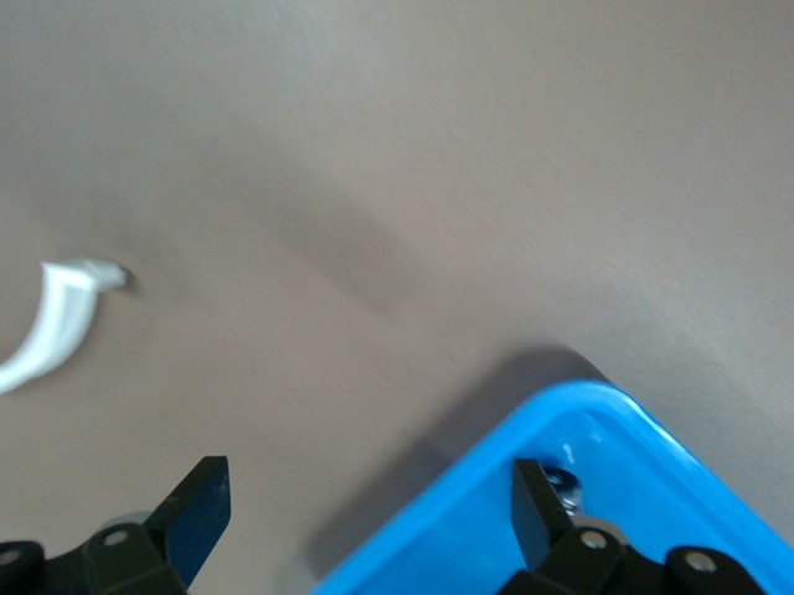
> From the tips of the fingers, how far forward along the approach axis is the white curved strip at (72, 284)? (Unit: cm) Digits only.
9.4
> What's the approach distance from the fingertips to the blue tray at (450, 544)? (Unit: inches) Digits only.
4.9
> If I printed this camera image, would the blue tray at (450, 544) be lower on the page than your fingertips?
yes
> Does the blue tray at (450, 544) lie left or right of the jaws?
right
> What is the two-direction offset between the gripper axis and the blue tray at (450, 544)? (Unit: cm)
4.1 right, 10.0 down
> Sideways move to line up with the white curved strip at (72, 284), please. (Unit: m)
0.164 left
